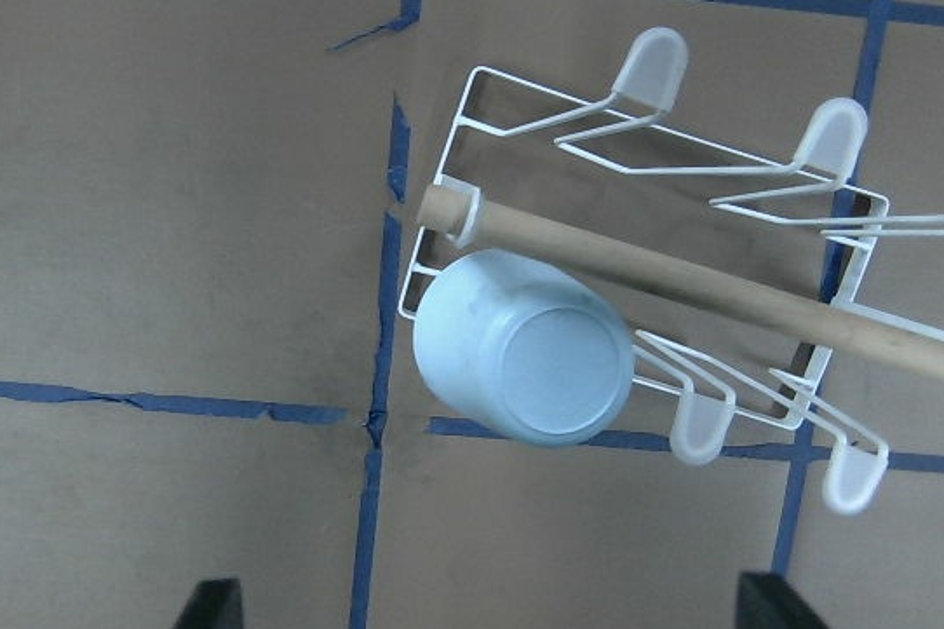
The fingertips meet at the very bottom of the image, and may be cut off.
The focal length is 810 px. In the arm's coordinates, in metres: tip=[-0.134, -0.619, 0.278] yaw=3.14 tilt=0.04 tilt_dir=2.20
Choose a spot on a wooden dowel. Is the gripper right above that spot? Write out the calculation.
Wooden dowel: at (519, 232)
Where the gripper would land: (447, 400)
Gap right in the picture ≈ 0.021 m
Gap up in the picture ≈ 0.069 m
Picture right, in the arm's axes = (cos(yaw), sin(yaw)) = (cos(3.14), sin(3.14)) = (-1.000, 0.002)
Picture up, in the arm's axes = (-sin(yaw), cos(yaw)) = (-0.002, -1.000)
Move = gap right × picture right + gap up × picture up = 0.021 × (-1.000, 0.002) + 0.069 × (-0.002, -1.000) = (-0.021, -0.069) m
New position = tip + move = (-0.134, -0.619) + (-0.021, -0.069) = (-0.155, -0.688) m
Distance to move = √((-0.021)² + (-0.069)²) = 0.072 m
Lined up (within 0.02 m)? 0.072 ≥ 0.02, so no
